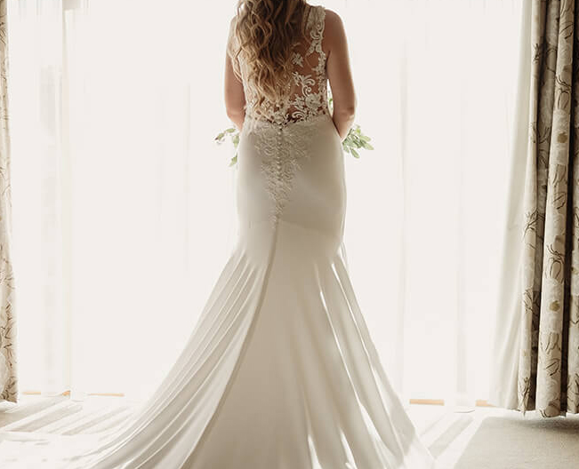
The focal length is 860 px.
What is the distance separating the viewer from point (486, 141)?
383 cm

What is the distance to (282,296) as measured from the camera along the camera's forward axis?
266cm

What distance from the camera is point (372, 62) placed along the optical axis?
3.80 metres

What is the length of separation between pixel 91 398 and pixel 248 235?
1.65 meters

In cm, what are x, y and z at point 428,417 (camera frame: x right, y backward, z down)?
(61, -384, 81)

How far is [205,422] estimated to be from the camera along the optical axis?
2547mm

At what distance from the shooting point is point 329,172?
279cm

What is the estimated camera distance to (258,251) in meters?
2.72

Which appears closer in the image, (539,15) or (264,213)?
(264,213)

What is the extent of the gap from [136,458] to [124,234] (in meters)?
1.49

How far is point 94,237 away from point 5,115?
2.20 feet

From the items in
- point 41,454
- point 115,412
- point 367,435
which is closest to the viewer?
point 367,435

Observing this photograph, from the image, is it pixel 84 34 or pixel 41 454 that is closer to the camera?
pixel 41 454

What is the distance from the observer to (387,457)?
2.62 meters

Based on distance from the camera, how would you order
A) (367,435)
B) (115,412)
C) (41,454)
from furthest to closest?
1. (115,412)
2. (41,454)
3. (367,435)

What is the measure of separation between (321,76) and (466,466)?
1573 millimetres

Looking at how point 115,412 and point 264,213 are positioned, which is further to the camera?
point 115,412

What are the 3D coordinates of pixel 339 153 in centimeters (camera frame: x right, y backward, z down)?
(17, -285, -27)

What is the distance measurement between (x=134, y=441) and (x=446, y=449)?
53.4 inches

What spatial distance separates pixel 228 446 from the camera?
2.50 m

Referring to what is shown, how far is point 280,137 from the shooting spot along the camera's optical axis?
9.13ft

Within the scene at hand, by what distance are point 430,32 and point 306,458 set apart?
208 cm

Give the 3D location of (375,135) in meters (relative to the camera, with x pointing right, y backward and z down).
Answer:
(0.38, -3.83, -0.44)
